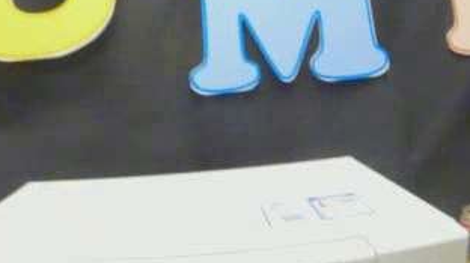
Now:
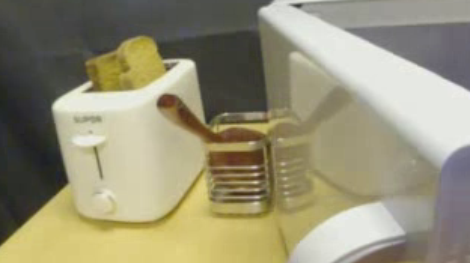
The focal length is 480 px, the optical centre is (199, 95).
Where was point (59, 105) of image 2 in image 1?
out of view
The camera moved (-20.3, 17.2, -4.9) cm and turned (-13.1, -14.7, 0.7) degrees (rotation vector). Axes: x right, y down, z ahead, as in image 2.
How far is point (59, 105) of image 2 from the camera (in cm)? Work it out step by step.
In image 1: out of view, so can't triangulate
Depth ≈ 54.7 cm
